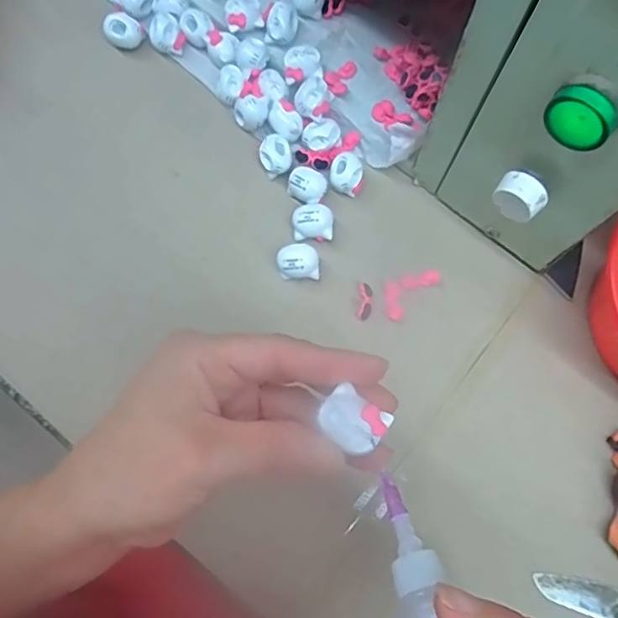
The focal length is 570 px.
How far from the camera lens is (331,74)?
38.0cm

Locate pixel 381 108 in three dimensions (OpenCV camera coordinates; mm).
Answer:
(48, -132, 375)

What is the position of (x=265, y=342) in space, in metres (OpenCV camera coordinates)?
(-0.017, 0.013, 0.223)

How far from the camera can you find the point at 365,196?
378 millimetres

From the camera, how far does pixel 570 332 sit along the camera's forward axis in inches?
14.10

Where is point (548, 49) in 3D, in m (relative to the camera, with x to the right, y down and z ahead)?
(0.099, -0.108, 0.235)

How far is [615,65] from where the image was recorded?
0.22 m

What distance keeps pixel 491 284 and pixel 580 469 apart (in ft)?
0.40

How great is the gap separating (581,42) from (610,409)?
0.22 m

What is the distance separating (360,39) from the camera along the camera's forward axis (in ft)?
1.28

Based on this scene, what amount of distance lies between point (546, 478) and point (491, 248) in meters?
0.14

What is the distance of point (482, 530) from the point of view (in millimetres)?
327

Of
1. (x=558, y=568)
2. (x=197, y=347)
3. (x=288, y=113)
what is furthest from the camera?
(x=288, y=113)

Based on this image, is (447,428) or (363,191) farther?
(363,191)

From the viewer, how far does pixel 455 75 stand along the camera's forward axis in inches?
11.00

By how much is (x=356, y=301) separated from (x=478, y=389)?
92 mm

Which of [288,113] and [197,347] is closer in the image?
[197,347]

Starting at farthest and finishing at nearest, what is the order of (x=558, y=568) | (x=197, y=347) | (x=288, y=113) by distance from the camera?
(x=288, y=113) → (x=558, y=568) → (x=197, y=347)

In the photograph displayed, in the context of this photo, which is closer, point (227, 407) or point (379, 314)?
point (227, 407)

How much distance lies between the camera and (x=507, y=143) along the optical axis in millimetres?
297

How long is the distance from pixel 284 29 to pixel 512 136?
0.18m

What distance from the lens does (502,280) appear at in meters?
0.36

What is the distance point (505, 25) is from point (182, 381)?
198mm
